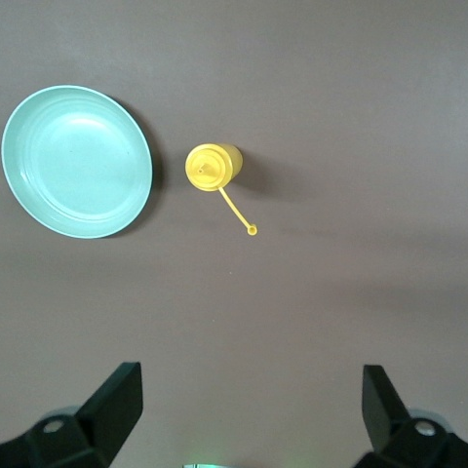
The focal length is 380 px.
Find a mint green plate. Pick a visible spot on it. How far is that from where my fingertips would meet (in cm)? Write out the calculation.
Where the fingertips would meet: pixel (255, 372), depth: about 16.4 cm
Mint green plate: pixel (77, 165), depth: about 51.2 cm
Forward = object depth - fingertip depth = 51.2 - 16.4 = 34.8 cm
Right of the fingertips: about -26.6 cm
Down from the fingertips: about -15.6 cm
Total distance = sqrt(forward^2 + right^2 + down^2) = sqrt(34.8^2 + (-26.6)^2 + (-15.6)^2) = 46.5 cm
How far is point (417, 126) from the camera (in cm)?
49.6
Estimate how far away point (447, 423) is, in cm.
61.6
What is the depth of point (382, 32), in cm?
46.8
